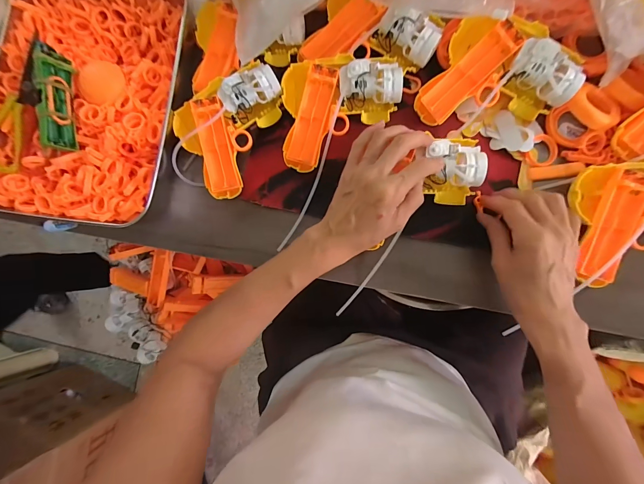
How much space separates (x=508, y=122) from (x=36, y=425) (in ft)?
4.346

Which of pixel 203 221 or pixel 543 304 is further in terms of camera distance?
pixel 203 221

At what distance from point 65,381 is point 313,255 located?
1.282 meters

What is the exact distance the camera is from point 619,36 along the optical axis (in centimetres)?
26.7

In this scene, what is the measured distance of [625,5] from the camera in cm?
26.0

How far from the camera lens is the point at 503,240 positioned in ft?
0.984

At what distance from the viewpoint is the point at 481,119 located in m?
0.348

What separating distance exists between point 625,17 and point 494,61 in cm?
10.0

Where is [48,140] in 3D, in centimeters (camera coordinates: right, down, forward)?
(-30.8, -11.4, 34.0)

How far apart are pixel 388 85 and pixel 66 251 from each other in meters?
1.566

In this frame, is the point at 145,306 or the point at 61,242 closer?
the point at 145,306

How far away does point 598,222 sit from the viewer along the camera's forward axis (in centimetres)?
30.5

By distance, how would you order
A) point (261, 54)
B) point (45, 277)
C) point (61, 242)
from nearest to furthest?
point (261, 54) → point (45, 277) → point (61, 242)

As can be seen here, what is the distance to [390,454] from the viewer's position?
224 mm

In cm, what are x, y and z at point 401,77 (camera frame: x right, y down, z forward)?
(8.4, -17.4, 32.0)

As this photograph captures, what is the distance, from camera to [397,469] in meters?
0.213

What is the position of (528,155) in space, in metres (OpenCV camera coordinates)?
(0.227, -0.095, 0.332)

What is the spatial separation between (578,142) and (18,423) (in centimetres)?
137.7

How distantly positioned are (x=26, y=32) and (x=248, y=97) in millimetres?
306

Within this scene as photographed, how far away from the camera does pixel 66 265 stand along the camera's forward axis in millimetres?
1176

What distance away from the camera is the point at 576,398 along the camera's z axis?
26.7 cm

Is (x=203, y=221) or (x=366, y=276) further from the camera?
(x=203, y=221)

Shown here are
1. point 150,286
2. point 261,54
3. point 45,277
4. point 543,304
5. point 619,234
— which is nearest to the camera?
point 543,304
